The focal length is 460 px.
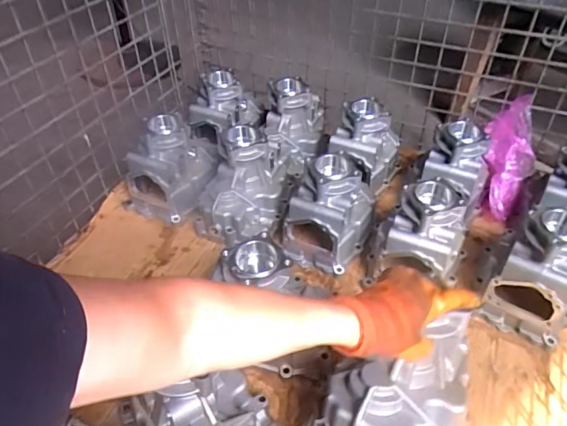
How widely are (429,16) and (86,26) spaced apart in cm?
72.2

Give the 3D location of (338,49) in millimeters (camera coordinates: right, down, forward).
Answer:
(145, -435, 1224)

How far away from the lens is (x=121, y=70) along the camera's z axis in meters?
0.984

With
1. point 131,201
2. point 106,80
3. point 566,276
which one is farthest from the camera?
point 131,201

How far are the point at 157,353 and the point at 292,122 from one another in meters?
0.916

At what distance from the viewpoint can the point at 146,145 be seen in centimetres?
97.7

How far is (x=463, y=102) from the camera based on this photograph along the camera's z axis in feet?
3.650

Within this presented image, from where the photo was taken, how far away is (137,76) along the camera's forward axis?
1083 millimetres

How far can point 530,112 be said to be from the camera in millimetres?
1027

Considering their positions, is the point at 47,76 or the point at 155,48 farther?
the point at 155,48

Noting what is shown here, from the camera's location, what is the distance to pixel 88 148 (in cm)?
97.1

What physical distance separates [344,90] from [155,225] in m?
0.618

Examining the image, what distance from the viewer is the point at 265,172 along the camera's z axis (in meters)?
1.022

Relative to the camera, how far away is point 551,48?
953 millimetres

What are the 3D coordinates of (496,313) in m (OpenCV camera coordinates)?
(0.392, 0.184, 0.839)

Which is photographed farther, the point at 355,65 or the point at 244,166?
the point at 355,65

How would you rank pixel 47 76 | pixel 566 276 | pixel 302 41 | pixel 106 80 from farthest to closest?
pixel 302 41 → pixel 106 80 → pixel 47 76 → pixel 566 276

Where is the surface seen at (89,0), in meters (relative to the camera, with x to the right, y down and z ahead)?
(-0.353, -0.386, 0.845)

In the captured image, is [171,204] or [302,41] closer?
[171,204]

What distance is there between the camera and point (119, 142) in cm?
132.3

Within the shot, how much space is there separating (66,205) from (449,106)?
91.6 cm

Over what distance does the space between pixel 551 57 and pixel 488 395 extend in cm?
70.3

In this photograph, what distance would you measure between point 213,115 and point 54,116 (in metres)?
0.399
